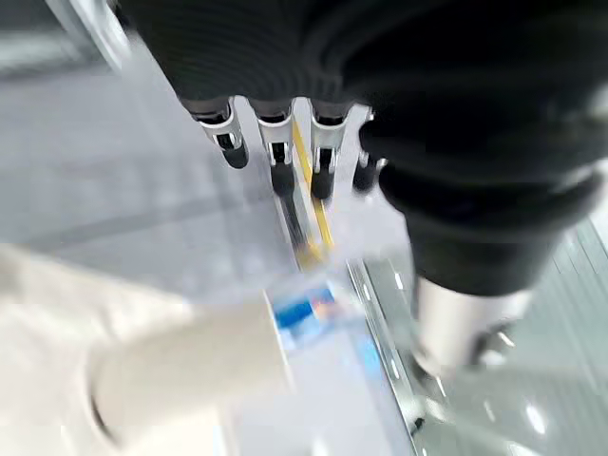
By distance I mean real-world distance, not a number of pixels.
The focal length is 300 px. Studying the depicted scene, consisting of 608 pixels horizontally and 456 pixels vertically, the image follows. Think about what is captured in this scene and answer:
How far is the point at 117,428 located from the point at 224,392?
0.070m

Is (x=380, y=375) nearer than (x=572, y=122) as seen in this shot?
No

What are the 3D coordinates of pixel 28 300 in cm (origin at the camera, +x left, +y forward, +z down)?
(14.1, 15.1, 2.8)

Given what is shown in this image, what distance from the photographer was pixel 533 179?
70 millimetres

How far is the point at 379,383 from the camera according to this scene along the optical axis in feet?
1.785

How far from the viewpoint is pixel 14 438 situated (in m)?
0.121

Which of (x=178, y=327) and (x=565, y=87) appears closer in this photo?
(x=565, y=87)

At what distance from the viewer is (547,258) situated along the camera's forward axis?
0.360 feet

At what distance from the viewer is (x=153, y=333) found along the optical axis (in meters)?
0.229

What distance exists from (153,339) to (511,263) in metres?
0.231

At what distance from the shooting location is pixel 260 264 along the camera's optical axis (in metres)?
0.556

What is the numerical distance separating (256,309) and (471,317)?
151 mm

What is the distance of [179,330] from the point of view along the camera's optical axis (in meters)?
0.230

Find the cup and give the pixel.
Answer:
(180, 375)

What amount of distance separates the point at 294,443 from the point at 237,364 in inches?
14.38

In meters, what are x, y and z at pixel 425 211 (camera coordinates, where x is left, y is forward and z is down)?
(-0.038, 0.097, -0.011)

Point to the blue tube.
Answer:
(305, 309)

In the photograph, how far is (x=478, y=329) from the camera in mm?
155

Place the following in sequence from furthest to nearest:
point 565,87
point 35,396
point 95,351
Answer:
1. point 95,351
2. point 35,396
3. point 565,87
